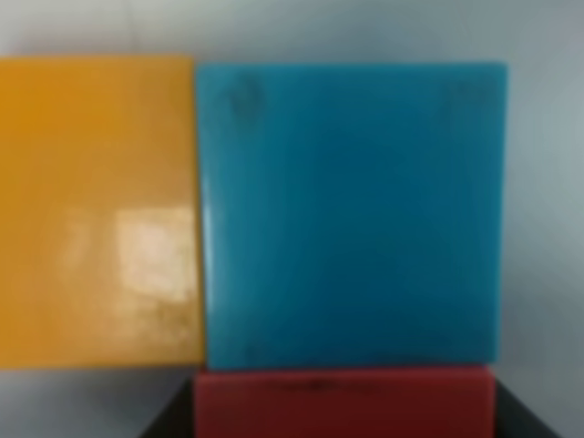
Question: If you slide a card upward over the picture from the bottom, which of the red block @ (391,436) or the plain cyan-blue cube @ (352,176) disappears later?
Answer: the plain cyan-blue cube

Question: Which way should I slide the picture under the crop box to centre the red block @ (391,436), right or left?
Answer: left

